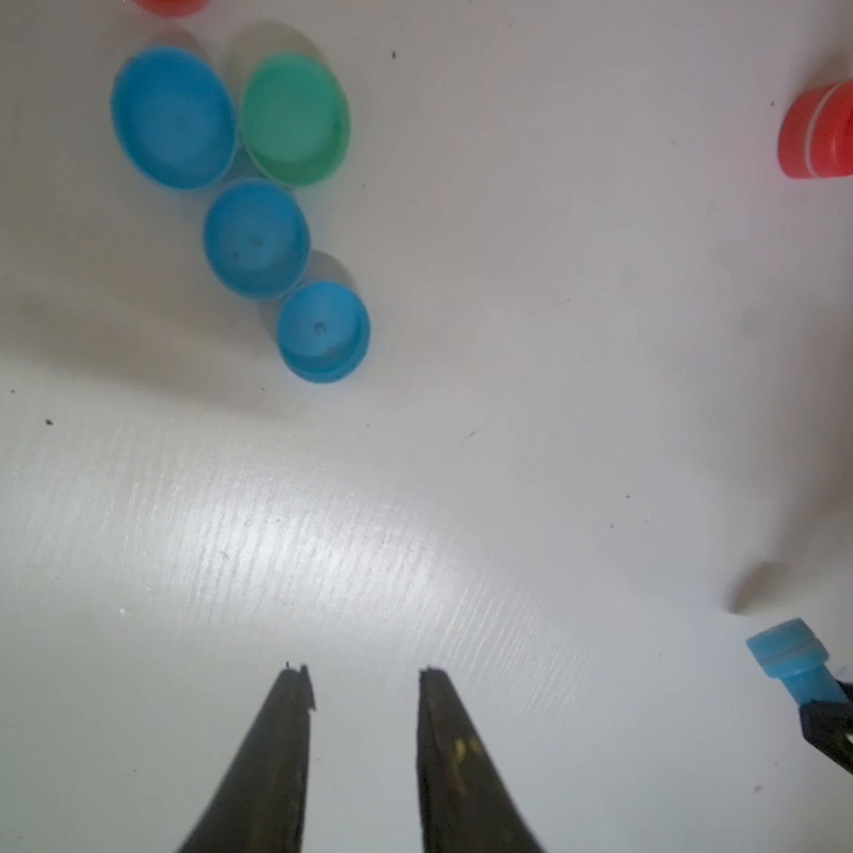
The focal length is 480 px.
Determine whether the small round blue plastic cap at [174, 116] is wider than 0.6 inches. yes
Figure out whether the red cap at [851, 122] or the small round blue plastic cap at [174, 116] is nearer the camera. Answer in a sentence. The small round blue plastic cap is closer.
